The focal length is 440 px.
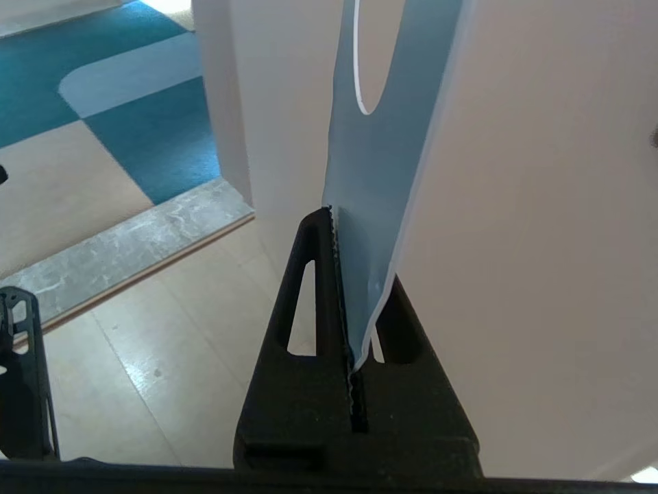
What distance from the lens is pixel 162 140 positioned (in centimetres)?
161.7

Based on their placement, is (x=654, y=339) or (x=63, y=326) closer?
(x=654, y=339)

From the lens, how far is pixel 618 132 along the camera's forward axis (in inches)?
9.64

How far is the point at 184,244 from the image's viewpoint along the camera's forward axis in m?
1.28

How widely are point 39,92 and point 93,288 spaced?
4.048 feet

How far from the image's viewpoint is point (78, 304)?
3.694 ft

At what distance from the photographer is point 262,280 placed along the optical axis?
1.21 m

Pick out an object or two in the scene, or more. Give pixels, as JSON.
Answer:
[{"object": "card", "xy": [385, 158]}]

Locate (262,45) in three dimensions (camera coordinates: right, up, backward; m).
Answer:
(-0.113, 0.341, -0.741)

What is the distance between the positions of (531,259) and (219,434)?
32.33 inches

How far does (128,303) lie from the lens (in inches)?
45.32

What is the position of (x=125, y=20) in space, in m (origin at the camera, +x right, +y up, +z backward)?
(-1.119, 1.248, -2.336)

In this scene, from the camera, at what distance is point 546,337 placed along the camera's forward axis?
1.130 ft

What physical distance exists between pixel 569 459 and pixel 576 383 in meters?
0.08

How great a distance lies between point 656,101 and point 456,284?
0.23m

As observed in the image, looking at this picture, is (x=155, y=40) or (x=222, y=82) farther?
(x=155, y=40)

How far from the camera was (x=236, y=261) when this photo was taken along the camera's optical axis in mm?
1248

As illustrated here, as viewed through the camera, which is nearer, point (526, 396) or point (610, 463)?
point (610, 463)
